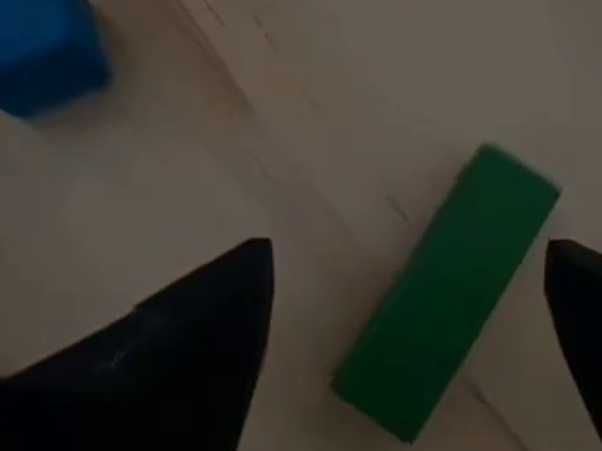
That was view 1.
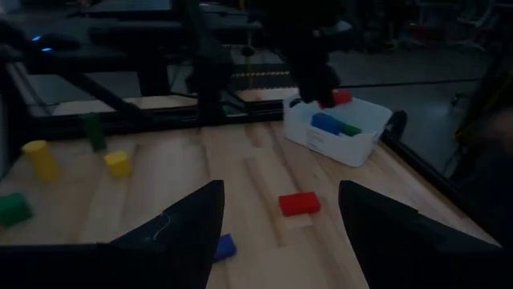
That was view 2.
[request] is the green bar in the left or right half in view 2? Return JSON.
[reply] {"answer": "left"}
